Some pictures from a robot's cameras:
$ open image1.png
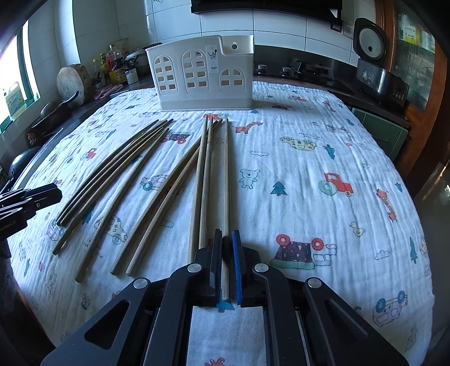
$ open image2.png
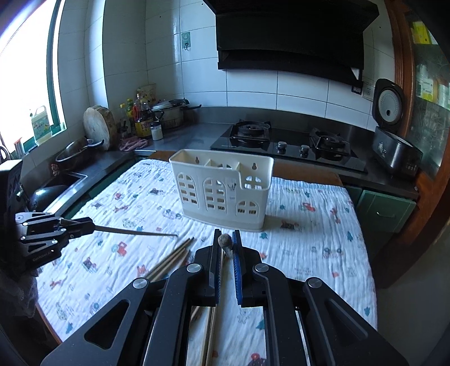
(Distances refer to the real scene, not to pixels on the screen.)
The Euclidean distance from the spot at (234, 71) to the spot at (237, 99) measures 196 mm.
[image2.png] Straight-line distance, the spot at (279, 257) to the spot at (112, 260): 338 mm.
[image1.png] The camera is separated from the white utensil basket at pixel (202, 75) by 246 mm.
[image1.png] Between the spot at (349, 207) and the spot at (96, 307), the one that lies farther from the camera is the spot at (349, 207).
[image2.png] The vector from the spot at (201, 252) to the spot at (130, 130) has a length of 1103 mm.
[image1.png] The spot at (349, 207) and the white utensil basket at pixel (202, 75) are 289 mm apart.
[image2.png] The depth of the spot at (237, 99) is 1029 mm.
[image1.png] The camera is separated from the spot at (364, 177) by 167 mm.
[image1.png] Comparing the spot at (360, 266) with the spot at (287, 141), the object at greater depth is the spot at (287, 141).
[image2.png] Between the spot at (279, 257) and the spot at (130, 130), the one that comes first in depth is the spot at (279, 257).
